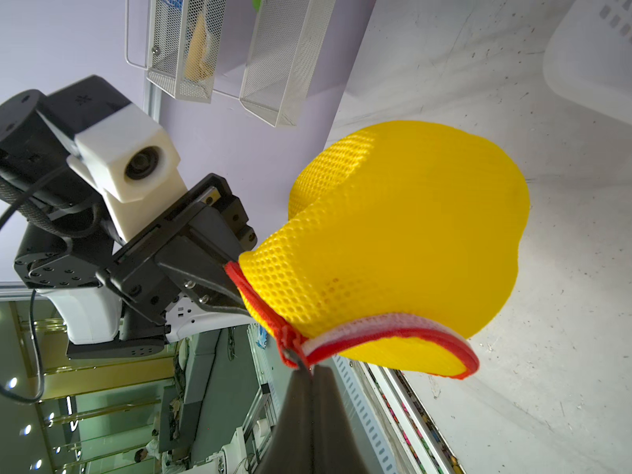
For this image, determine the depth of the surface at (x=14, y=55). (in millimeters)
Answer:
Roughly 416 mm
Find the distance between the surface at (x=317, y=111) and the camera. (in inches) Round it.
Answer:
Roughly 26 in
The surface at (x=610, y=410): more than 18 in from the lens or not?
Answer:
No
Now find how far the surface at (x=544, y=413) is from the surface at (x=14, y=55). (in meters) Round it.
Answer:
Roughly 0.87 m
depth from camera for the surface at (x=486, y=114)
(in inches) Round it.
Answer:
Roughly 14 in
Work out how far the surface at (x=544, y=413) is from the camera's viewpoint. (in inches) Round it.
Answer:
Roughly 11 in
